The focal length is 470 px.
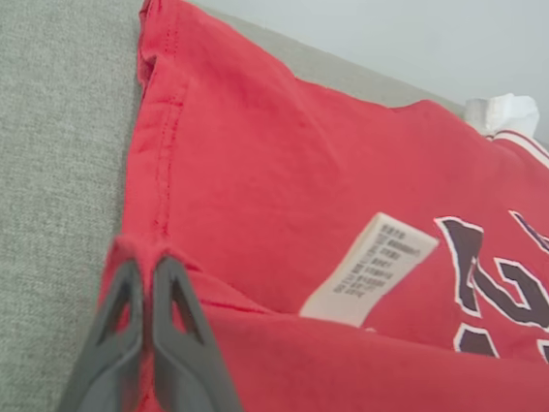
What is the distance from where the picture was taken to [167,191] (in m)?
0.169

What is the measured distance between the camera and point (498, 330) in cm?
23.5

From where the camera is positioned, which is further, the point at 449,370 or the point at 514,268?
the point at 514,268

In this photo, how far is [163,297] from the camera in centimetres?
8.8

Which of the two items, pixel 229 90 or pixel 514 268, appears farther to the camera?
pixel 514 268

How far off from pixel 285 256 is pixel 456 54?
1.752 feet

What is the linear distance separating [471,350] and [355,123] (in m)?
0.130

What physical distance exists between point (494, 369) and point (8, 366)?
178mm

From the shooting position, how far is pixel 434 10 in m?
0.593

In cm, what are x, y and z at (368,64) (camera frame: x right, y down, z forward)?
(10.3, -16.3, 62.2)

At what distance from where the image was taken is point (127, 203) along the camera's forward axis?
0.511ft

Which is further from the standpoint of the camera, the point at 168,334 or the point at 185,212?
the point at 185,212

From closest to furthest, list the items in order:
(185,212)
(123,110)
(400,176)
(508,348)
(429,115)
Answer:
(185,212) < (123,110) < (508,348) < (400,176) < (429,115)

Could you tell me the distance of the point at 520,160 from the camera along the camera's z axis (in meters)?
0.371

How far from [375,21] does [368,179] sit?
1.271 feet

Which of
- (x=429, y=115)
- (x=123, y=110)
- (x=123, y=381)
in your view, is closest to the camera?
(x=123, y=381)

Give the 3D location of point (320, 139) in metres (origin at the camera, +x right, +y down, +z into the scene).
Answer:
(0.020, -0.031, 0.242)

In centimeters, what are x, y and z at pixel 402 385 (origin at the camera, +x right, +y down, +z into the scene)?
(4.1, 5.9, 16.6)

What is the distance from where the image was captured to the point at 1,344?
109 mm

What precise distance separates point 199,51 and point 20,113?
10.2 cm

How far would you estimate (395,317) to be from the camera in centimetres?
20.1

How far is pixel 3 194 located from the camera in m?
0.136

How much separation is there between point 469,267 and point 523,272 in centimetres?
4.4
